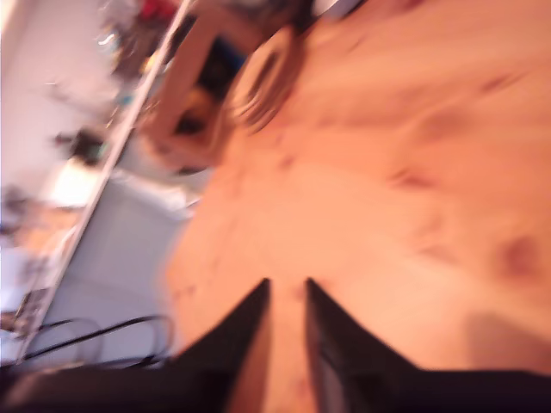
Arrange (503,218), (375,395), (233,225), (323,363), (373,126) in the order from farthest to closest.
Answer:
(233,225), (373,126), (503,218), (323,363), (375,395)

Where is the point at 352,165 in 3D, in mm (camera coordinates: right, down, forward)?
(74, -45, 404)

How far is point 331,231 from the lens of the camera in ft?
1.275

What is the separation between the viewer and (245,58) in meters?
0.957

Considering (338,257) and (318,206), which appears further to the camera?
(318,206)

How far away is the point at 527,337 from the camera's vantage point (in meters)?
0.205

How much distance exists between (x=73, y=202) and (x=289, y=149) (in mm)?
1876

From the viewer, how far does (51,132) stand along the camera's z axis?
2044 millimetres

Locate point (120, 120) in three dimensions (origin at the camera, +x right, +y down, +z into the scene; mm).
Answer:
(-866, -475, 2114)

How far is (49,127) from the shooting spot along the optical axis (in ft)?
6.676

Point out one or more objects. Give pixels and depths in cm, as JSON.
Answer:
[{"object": "table", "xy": [412, 171], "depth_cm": 32.6}]

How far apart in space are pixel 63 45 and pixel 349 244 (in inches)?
84.29

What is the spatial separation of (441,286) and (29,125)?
2.281 m

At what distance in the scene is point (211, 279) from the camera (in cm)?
59.9

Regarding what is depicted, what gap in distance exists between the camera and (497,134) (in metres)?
0.271

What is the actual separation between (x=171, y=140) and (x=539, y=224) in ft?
2.381

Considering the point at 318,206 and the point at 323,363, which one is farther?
the point at 318,206

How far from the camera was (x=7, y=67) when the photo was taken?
1894mm
